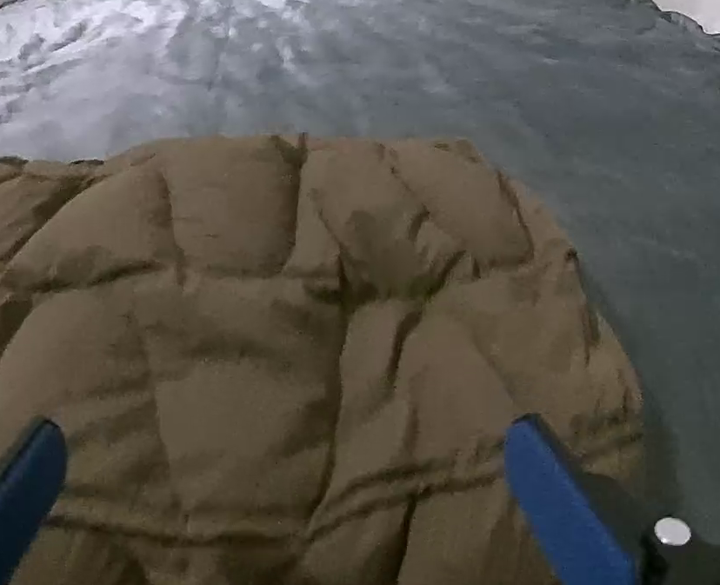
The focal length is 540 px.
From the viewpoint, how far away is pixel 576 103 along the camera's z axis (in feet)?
1.901

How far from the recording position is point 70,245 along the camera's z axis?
168 millimetres

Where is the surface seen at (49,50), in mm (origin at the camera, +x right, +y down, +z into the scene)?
(-532, -419, 738)

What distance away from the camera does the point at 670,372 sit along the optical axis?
0.311 m

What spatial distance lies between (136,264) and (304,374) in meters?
0.068

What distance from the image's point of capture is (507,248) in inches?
7.84

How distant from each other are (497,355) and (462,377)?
0.050ft

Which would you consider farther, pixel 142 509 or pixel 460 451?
pixel 460 451

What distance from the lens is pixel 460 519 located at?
4.91 inches

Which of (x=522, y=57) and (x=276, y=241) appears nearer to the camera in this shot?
(x=276, y=241)

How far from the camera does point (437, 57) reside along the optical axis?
65.2 cm

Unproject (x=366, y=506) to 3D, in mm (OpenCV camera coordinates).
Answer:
(3, 53, 124)

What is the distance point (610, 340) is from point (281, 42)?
65.9 centimetres

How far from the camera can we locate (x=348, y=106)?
0.520m

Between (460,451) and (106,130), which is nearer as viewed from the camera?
(460,451)

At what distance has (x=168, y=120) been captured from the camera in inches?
19.23

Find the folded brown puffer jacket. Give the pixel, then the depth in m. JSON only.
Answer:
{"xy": [176, 349], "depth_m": 0.144}

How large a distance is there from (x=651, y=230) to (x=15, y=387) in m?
0.467
